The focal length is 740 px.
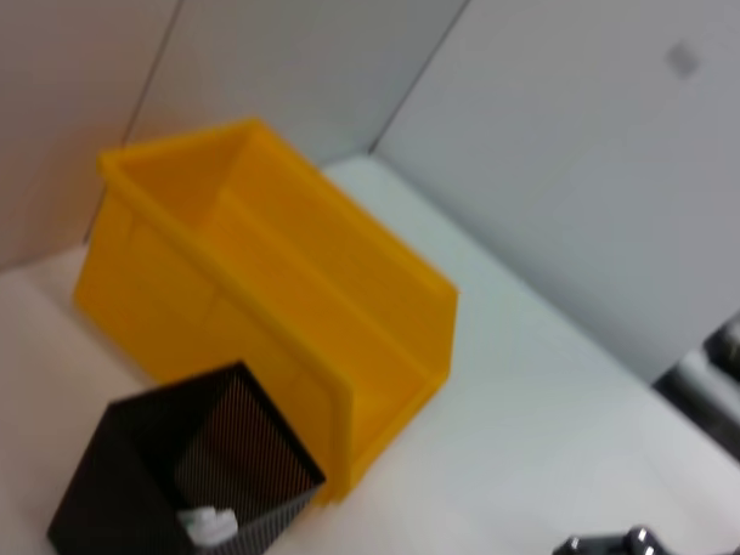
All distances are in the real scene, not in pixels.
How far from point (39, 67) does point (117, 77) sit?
0.05 m

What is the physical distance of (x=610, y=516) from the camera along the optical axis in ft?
1.91

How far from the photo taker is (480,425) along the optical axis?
580mm

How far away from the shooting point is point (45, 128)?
0.39 metres

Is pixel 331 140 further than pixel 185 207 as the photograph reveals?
Yes

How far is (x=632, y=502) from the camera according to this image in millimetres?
606

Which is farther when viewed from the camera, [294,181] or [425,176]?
[425,176]

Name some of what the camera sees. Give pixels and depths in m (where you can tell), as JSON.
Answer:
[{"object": "black mesh pen holder", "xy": [187, 481]}, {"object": "yellow trash can", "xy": [272, 262], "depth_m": 0.520}]

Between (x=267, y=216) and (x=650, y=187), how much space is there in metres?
0.40

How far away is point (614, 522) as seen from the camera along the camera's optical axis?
0.58 metres

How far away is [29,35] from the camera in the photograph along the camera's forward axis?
34.1cm

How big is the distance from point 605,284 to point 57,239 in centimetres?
53.8

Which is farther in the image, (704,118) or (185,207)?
(704,118)

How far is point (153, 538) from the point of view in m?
0.29

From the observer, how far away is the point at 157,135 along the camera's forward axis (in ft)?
1.56

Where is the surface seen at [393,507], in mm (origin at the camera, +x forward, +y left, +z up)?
(479, -15, -148)

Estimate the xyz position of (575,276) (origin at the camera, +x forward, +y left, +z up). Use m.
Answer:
(0.787, -0.217, 0.001)

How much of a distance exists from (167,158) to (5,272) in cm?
12.9
